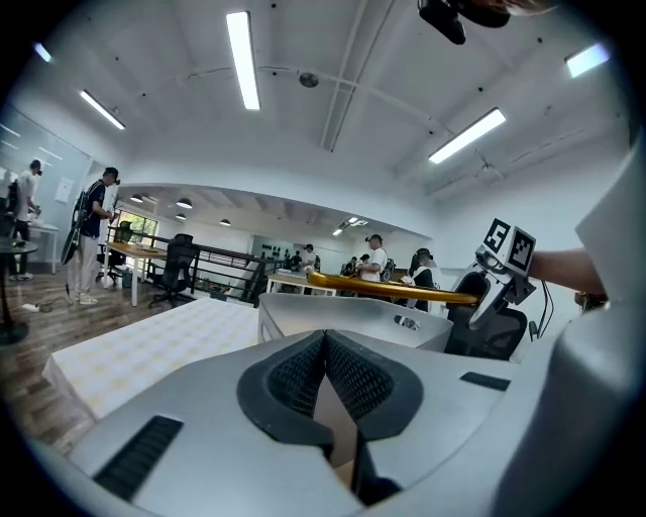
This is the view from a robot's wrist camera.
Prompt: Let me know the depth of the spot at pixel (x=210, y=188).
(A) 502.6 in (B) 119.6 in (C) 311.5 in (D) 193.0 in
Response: (B)

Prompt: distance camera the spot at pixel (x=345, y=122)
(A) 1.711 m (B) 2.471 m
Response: (B)

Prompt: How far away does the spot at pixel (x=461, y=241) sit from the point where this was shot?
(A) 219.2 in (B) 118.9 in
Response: (B)

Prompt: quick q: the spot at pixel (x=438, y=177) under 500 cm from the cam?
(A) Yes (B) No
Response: (A)

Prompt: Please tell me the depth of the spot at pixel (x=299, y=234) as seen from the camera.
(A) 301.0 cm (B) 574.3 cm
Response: (B)

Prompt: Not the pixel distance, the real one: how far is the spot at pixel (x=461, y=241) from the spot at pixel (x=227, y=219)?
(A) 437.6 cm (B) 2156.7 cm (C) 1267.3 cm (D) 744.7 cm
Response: (D)

